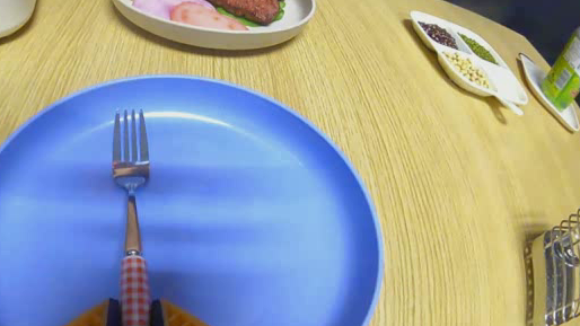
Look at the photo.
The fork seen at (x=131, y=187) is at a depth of 18 cm.
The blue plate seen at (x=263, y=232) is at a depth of 20 cm.
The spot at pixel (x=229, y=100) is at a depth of 23 cm.
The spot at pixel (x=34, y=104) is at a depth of 21 cm.
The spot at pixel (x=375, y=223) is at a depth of 19 cm.
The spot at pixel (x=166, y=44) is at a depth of 29 cm.
